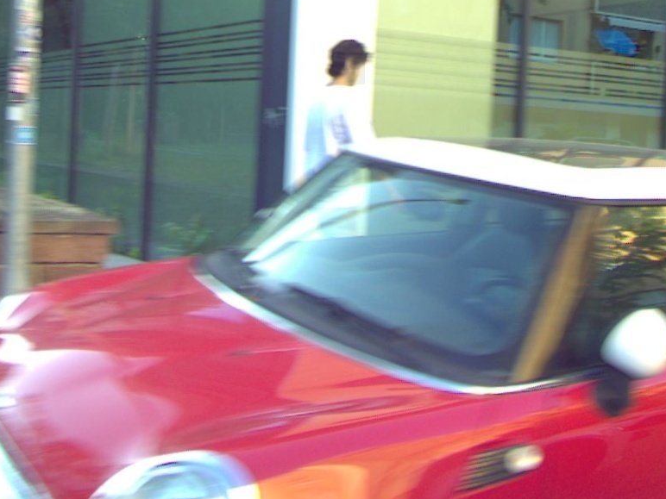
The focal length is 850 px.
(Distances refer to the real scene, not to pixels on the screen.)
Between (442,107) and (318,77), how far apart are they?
896 inches

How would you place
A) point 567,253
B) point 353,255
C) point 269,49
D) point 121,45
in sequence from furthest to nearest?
point 121,45 > point 269,49 > point 353,255 > point 567,253

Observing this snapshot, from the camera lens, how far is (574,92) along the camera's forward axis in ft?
92.6

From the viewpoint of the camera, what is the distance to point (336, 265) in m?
3.46

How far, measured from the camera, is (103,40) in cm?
1479

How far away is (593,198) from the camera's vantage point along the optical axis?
249 centimetres

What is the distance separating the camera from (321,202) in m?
2.81

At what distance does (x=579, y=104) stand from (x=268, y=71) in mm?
25741

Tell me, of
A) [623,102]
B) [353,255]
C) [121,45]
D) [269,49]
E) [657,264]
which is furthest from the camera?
[623,102]

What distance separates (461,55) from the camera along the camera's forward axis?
23.6 m

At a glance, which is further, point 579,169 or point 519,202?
point 579,169

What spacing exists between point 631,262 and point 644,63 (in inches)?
1192

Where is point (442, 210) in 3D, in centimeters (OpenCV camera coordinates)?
(32, -11, 260)

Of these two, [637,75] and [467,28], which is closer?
[467,28]

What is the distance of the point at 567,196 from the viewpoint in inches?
96.4

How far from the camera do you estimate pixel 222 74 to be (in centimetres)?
4370

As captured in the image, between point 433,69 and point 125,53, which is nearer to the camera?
point 125,53

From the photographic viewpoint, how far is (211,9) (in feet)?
55.1

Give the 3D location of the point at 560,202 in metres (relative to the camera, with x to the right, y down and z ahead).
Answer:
(0.60, -0.13, 2.40)

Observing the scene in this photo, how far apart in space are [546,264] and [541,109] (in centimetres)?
2710

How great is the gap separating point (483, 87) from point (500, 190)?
23.1 m

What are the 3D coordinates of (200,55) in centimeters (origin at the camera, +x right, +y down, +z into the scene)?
(-279, -392, 1744)

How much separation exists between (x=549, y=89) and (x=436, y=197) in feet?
85.6
